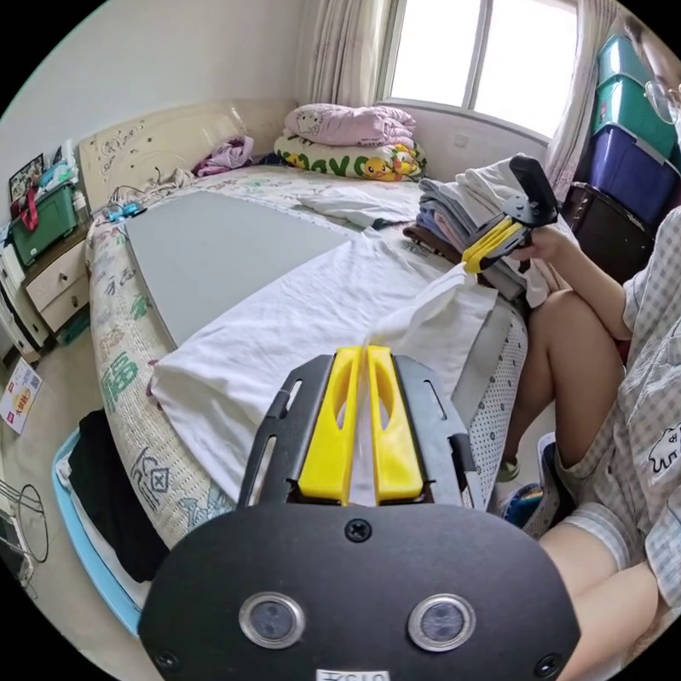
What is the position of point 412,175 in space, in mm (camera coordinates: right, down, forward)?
(452, -1109, 1328)

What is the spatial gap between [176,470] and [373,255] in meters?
0.510

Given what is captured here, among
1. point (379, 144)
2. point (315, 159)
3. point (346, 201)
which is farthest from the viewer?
point (315, 159)

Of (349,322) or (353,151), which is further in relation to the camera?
(353,151)

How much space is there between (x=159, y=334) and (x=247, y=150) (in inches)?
75.82

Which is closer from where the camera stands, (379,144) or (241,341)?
(241,341)

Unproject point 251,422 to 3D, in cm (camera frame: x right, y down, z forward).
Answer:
(-9.9, 8.9, 24.6)

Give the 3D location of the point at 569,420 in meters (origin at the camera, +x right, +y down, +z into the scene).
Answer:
(0.421, 0.151, 0.297)

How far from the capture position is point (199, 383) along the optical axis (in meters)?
0.275

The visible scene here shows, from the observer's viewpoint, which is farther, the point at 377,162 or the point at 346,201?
the point at 377,162

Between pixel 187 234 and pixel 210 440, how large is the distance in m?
0.686

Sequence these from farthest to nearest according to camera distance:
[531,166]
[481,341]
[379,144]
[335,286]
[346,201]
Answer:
[379,144]
[346,201]
[335,286]
[481,341]
[531,166]

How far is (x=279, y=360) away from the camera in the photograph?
31.0 centimetres

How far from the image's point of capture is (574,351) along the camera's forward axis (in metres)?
0.296

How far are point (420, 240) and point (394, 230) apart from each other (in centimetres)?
9.6

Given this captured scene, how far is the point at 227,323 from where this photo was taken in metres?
0.348

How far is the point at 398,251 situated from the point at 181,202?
113.3cm

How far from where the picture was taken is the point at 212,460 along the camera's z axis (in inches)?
8.84

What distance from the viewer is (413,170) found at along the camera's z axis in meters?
1.305

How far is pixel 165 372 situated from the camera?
28.8 cm

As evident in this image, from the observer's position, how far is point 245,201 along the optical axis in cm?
84.3

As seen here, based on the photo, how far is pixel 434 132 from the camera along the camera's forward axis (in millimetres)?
1302

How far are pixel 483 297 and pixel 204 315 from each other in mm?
520
